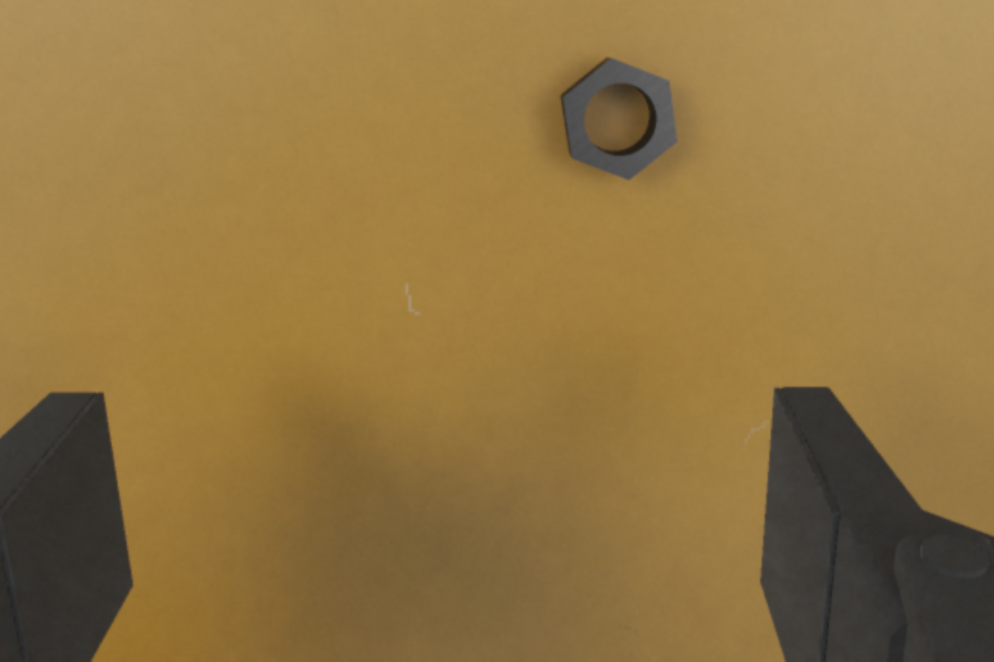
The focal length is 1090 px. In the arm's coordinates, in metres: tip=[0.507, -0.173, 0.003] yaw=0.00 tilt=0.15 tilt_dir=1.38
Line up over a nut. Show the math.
Nut: at (649, 141)
Spot straight below the gripper: (454, 395)
Error right in the image: about 0.025 m
Error up in the image: about 0.034 m
Image right, in the arm's axes = (cos(yaw), sin(yaw)) = (cos(0.00), sin(0.00)) = (1.000, 0.000)
Image up, in the arm's axes = (-sin(yaw), cos(yaw)) = (0.000, 1.000)
Move = error right * image right + error up * image up = 0.025 * (1.000, 0.000) + 0.034 * (0.000, 1.000) = (0.025, 0.034) m
Goal = tip + move = (0.507, -0.173) + (0.025, 0.034) = (0.532, -0.139) m
Distance to move = sqrt(0.025^2 + 0.034^2) = 0.042 m
Lined up already (within 0.02 m)? 0.042 >= 0.02, so no
